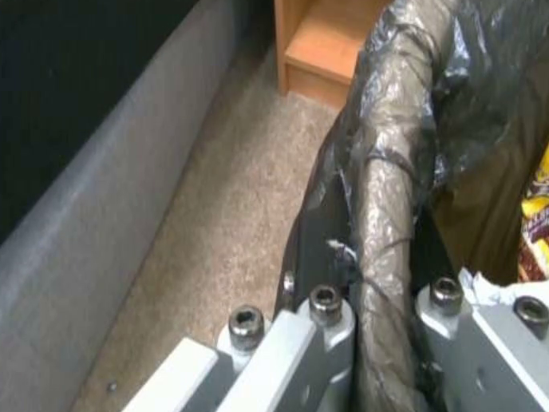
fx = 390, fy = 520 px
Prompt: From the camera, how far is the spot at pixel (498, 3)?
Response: 12.2 cm

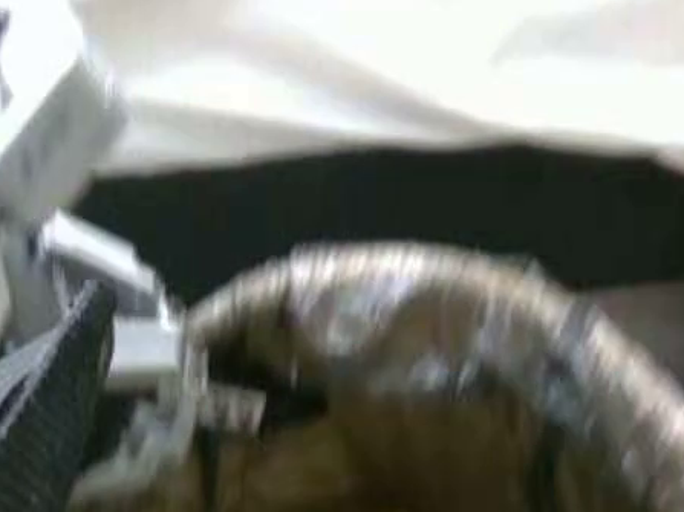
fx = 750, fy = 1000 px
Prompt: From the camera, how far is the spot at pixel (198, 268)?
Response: 63.1 cm

